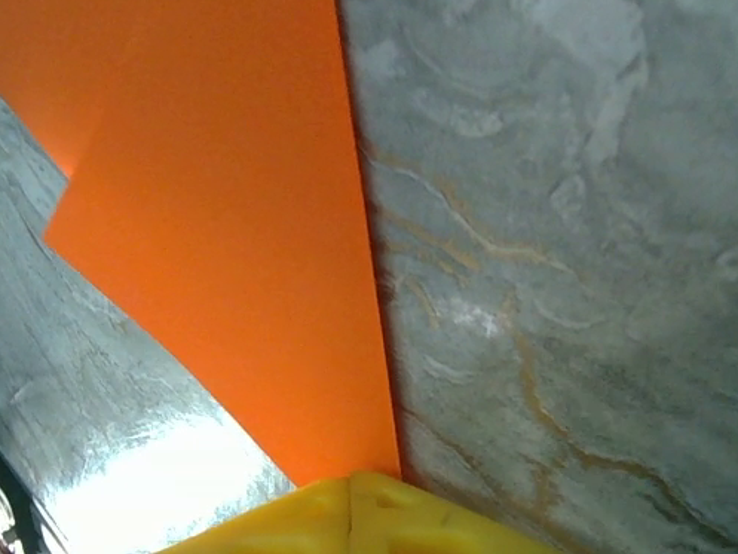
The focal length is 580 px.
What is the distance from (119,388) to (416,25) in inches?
6.03

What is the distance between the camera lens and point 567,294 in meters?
0.071

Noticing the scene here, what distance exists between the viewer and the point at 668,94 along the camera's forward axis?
0.190 feet

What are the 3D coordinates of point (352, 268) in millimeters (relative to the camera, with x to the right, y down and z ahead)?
(-3, -1, 93)

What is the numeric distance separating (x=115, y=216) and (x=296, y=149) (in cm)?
7.5

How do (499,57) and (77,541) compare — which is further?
(77,541)

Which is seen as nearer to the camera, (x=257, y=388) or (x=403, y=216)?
(x=403, y=216)

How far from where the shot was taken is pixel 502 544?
68mm

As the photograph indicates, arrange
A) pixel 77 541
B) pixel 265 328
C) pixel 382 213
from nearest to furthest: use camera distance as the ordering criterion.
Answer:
pixel 382 213
pixel 265 328
pixel 77 541

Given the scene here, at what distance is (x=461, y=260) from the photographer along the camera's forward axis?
8.0 cm

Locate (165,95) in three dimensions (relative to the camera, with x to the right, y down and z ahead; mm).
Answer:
(-41, -36, 114)

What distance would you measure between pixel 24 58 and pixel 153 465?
12.6 centimetres

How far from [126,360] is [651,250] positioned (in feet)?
0.500

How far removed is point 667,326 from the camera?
0.064m

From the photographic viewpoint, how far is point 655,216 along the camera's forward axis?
62 millimetres

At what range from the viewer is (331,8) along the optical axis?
8.2cm

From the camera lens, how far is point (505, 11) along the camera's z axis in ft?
0.217
